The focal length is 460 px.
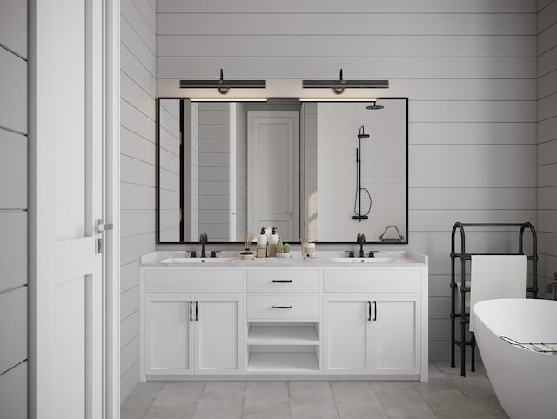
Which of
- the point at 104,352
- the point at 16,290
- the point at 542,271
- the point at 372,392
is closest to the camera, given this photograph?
the point at 16,290

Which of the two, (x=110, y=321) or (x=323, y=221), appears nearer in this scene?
(x=110, y=321)

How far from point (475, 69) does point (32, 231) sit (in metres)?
3.41

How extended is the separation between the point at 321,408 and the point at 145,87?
2.46 meters

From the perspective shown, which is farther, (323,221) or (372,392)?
(323,221)

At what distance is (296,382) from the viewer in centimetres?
314

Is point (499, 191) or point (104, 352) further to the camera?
point (499, 191)

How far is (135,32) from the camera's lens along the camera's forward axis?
10.1ft

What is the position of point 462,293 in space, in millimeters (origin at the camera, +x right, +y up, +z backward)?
(1310, -601, -3303)

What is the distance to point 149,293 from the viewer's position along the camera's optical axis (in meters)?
3.12

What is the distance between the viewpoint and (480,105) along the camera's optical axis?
363 centimetres

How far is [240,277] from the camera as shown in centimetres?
312

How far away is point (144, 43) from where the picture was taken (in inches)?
130

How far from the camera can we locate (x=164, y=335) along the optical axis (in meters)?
3.12

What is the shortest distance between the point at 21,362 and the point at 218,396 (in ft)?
5.92

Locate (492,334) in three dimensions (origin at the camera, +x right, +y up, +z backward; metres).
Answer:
(1.12, -0.66, -2.44)

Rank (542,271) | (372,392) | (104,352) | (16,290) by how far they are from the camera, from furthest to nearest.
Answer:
(542,271) > (372,392) > (104,352) > (16,290)

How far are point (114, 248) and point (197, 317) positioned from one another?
107cm

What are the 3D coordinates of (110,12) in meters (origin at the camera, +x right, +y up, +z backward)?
(-0.79, 0.93, -2.18)

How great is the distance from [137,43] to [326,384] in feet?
8.62

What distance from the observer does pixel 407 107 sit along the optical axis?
362 centimetres

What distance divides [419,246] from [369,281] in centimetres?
74

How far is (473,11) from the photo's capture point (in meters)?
3.62
